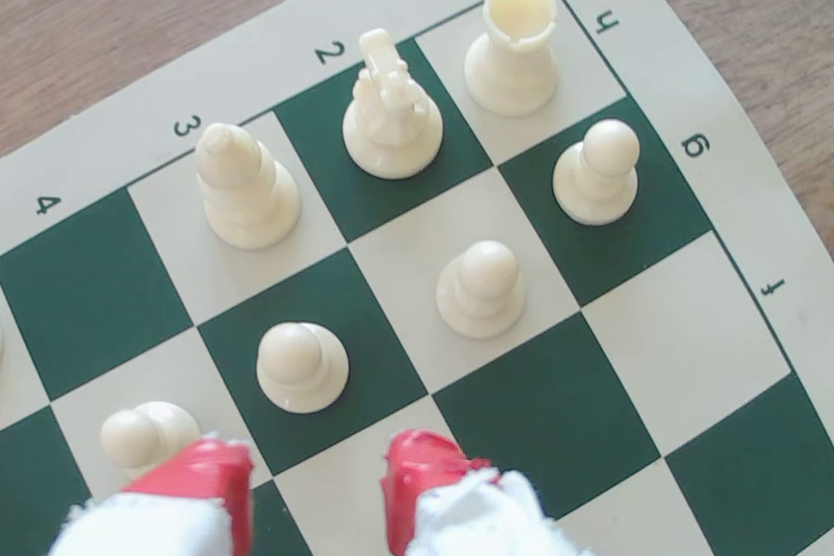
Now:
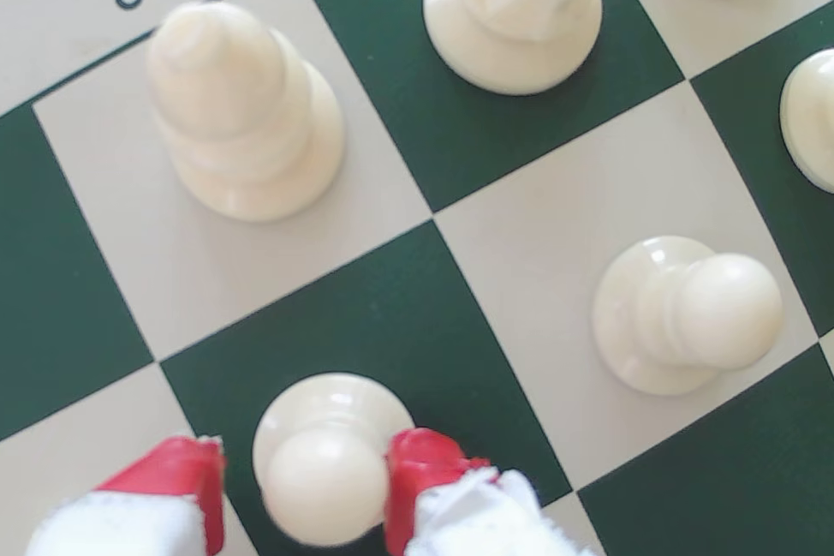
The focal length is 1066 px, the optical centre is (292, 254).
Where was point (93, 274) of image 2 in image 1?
[161, 280]
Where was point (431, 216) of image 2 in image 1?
[346, 245]
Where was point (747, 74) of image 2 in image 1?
[535, 160]
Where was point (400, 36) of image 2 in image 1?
[331, 148]
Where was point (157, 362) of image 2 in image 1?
[195, 326]
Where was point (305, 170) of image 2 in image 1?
[277, 218]
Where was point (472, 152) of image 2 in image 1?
[370, 210]
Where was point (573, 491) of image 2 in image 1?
[428, 394]
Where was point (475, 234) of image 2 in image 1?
[371, 254]
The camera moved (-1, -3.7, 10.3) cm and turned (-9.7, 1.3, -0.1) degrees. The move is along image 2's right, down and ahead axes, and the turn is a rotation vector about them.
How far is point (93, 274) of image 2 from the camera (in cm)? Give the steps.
Same point in image 1: (161, 280)
Lens distortion: small
With the camera's turn undone = (161, 280) rotated by (9.7, -1.3, 0.1) degrees = (135, 98)
Parallax in y = 98 - 274 = -176 px
Pixels from centre = 98 - 254 = -156 px
Depth = (focal length * move down - pixels from centre * move ahead) / parallax = (1066 * (-3.7) - (-156) * 10.3) / (-176) = (-3944.2 - (-1606.8)) / (-176) = -2337.4 / (-176) = 13.3 cm
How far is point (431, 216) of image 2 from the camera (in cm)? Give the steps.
Same point in image 1: (346, 245)
Lens distortion: small
With the camera's turn undone = (346, 245) rotated by (9.7, -1.3, 0.1) degrees = (323, 63)
Parallax in y = 63 - 216 = -153 px
Pixels from centre = 63 - 254 = -191 px
Depth = (focal length * move down - pixels from centre * move ahead) / parallax = (1066 * (-3.7) - (-191) * 10.3) / (-153) = (-3944.2 - (-1967.3)) / (-153) = -1976.9 / (-153) = 12.9 cm
